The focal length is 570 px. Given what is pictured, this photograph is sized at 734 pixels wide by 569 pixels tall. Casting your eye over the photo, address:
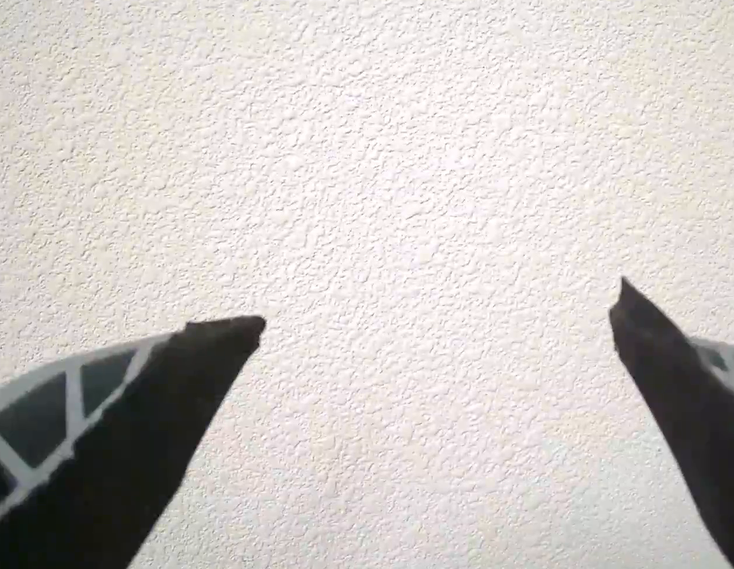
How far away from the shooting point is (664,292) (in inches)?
11.91

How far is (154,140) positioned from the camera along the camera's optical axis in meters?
0.28

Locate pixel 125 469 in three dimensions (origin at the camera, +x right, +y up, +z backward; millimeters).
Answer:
(-35, -27, -86)

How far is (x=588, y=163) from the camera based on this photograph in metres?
0.29

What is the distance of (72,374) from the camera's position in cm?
8.9

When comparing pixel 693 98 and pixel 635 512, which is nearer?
pixel 693 98

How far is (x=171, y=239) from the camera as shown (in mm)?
281

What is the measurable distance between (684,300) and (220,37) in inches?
11.37

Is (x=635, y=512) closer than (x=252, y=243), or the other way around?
(x=252, y=243)

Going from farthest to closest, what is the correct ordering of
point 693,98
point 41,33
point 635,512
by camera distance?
1. point 635,512
2. point 693,98
3. point 41,33

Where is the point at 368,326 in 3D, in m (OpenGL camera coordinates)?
(0.000, -0.022, -0.293)

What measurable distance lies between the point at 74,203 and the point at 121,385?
0.22m

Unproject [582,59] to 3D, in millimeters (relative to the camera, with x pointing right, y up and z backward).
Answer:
(117, 121, -285)

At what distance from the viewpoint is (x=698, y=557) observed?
321mm

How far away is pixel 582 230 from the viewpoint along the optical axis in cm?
29.5

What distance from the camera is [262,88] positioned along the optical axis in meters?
0.28

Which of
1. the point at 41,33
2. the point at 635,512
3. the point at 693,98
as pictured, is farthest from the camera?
the point at 635,512

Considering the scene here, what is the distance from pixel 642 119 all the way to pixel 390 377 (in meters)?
0.20

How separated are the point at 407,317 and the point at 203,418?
0.19m

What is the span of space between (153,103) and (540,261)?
0.21 meters

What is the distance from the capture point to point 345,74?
0.912ft

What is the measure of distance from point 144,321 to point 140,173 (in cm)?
7.2
